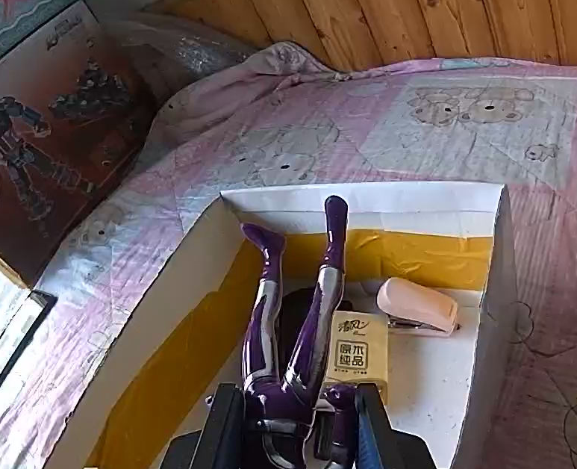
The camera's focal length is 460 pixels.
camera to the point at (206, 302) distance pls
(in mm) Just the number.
356
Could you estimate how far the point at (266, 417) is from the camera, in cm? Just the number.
11.3
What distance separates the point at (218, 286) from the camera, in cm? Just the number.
36.7
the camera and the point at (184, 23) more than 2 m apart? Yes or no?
no
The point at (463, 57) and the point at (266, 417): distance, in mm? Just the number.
630
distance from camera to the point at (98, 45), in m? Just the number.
0.779
